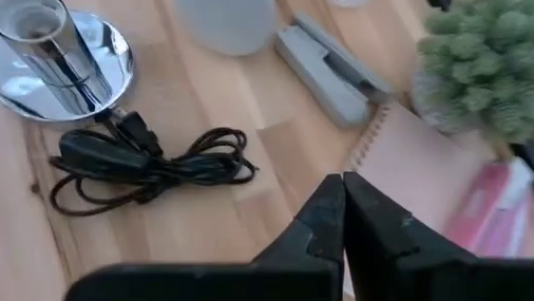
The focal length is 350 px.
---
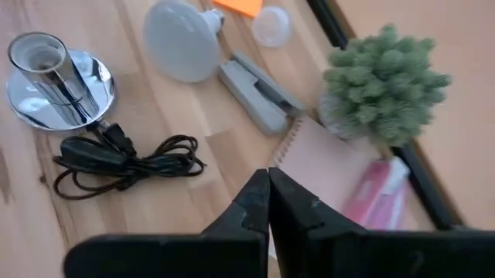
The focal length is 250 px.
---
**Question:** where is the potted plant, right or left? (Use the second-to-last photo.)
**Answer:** right

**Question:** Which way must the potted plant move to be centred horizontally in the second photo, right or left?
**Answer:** left

